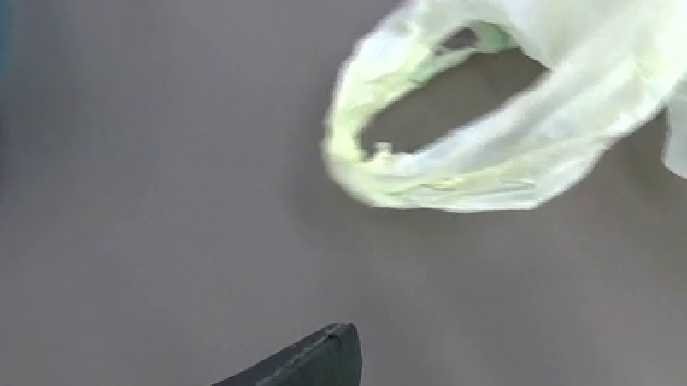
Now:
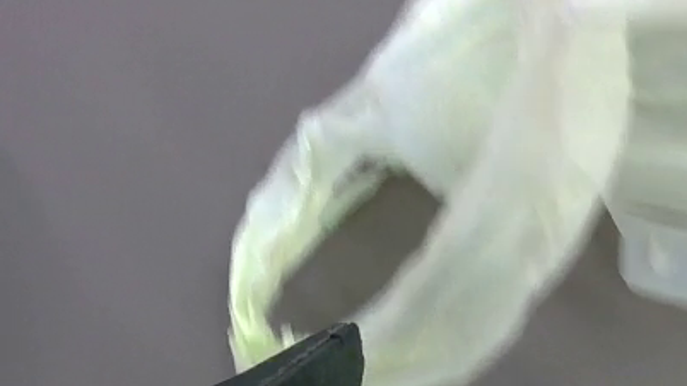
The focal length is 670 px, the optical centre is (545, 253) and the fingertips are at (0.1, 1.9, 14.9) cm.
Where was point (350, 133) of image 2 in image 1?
[465, 2]
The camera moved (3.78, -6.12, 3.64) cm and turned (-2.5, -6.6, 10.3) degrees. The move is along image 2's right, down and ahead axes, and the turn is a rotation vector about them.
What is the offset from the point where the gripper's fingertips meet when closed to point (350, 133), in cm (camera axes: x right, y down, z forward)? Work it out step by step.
Match in image 1: (465, 2)
Lens distortion: small
With the camera's turn undone = (465, 2) rotated by (2.5, 6.6, -10.3) degrees = (495, -17)
Disparity in y = -17 - 133 = -150 px
Pixels from centre = -17 - 253 = -270 px
Depth = (focal length * move down - pixels from centre * move ahead) / disparity = (670 * (-6.12) - (-270) * 3.64) / (-150) = (-4100.4 - (-982.8)) / (-150) = -3117.6 / (-150) = 20.8 cm
Right of the camera = (x - centre x) * depth / focal length = (350 - 545) * 20.8 / 670 = -6.1 cm
Down from the camera = (y - centre y) * depth / focal length = (133 - 253) * 20.8 / 670 = -3.7 cm
From the fingertips = (right, down, depth) - fingertips = (-6.1, -3.7, 20.8) - (0.1, 1.9, 14.9) = (-6.2, -5.6, 5.9) cm
Between the fingers? no
